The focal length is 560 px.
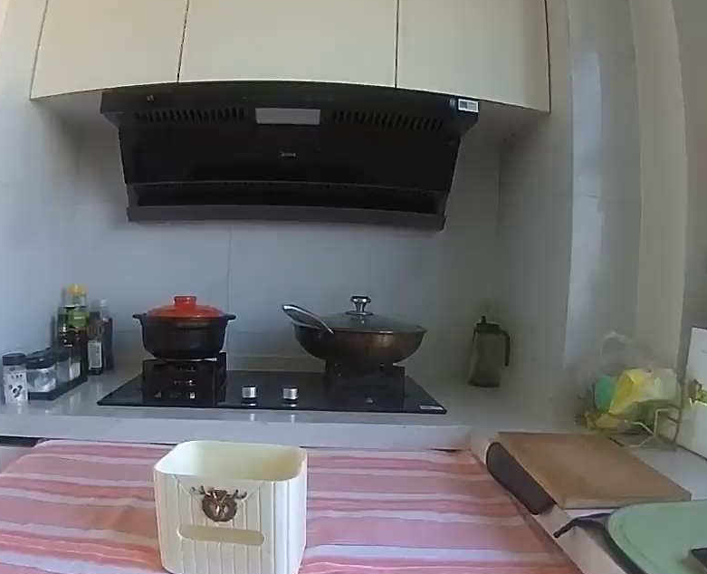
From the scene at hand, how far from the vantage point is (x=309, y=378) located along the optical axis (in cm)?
145.7

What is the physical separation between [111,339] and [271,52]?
3.045 feet

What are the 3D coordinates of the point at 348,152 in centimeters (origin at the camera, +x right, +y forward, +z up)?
(-1.0, 144.0, 35.7)

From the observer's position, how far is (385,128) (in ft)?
4.617

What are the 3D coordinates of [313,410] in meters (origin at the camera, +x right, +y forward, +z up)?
(-0.082, 1.122, -0.253)

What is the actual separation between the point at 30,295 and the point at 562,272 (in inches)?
50.34

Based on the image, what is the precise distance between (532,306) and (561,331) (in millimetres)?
179

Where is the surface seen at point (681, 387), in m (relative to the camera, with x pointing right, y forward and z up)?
(0.672, 0.986, -0.169)

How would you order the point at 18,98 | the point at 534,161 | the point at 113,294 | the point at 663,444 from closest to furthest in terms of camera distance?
the point at 663,444 → the point at 18,98 → the point at 534,161 → the point at 113,294

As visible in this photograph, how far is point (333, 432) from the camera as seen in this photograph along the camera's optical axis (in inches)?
40.62

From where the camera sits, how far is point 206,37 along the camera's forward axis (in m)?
1.201

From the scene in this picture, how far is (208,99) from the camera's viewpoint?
121.7cm

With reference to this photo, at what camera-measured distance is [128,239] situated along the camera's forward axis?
5.106 ft

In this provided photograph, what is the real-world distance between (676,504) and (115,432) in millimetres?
981

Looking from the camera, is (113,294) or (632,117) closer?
(632,117)

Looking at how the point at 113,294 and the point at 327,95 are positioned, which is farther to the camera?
the point at 113,294

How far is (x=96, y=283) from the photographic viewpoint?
1540mm

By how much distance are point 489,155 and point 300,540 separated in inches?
54.22

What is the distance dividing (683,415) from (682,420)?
12 millimetres

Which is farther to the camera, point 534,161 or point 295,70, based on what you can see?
point 534,161

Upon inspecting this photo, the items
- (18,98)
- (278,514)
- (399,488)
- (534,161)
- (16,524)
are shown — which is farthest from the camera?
(534,161)

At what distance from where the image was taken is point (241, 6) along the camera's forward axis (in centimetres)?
120.8

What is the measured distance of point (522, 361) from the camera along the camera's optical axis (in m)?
1.377
